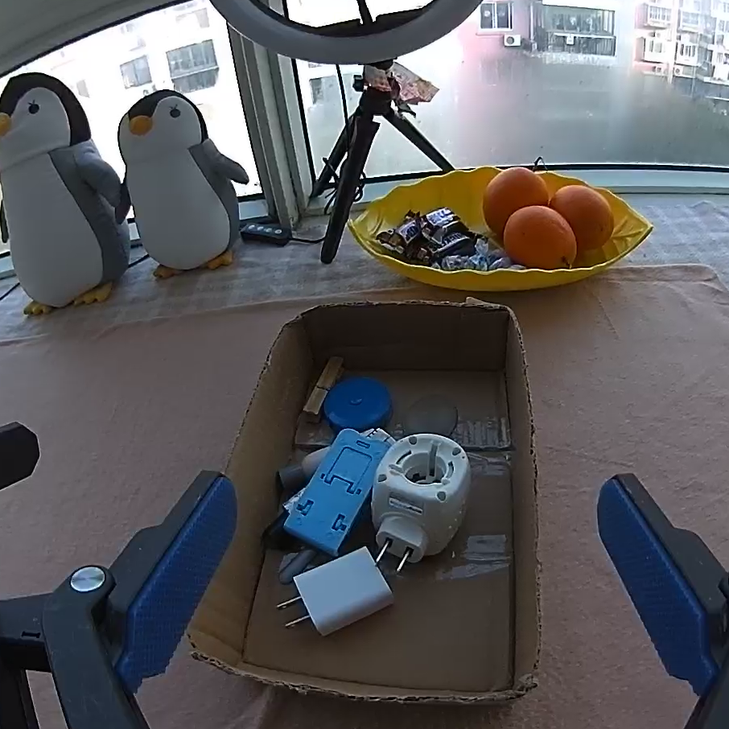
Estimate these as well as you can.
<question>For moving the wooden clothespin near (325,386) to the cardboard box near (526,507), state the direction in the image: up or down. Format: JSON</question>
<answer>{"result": "down"}</answer>
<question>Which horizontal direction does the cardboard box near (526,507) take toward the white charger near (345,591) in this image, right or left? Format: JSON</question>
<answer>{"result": "left"}</answer>
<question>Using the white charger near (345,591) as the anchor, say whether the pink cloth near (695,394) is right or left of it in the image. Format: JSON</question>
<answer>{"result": "right"}</answer>
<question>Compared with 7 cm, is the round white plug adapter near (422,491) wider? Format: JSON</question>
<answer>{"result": false}</answer>
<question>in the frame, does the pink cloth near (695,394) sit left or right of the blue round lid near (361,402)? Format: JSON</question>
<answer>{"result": "right"}</answer>
